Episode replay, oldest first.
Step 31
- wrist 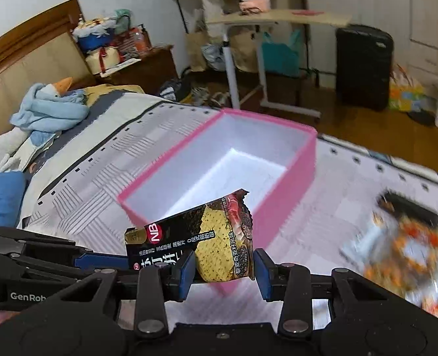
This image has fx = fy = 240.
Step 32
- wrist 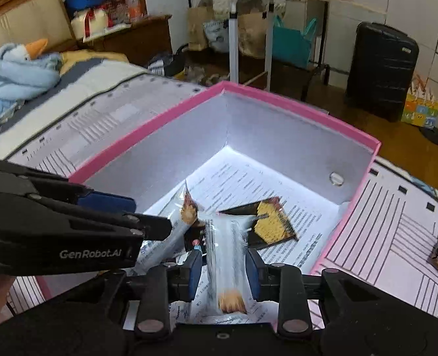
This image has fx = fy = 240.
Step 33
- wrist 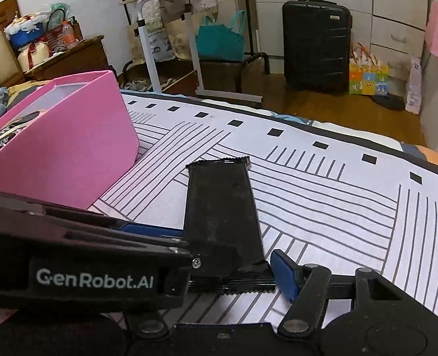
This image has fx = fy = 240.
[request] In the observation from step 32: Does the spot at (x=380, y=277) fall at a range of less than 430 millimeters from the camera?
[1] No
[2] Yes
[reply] 2
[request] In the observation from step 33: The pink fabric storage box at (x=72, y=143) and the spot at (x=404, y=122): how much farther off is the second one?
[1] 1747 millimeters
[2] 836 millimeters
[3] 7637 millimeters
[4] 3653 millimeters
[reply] 2
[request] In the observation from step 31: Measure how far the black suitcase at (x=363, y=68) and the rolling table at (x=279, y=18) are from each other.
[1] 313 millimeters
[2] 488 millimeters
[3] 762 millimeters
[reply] 3
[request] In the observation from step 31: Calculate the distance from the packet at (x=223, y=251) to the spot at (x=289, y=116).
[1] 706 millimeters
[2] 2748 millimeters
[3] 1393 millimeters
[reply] 3
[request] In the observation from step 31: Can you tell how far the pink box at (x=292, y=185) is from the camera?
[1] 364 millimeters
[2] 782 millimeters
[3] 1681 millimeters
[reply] 1
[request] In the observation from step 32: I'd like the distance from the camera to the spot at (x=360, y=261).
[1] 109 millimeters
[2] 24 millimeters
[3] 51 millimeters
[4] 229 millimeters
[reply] 4
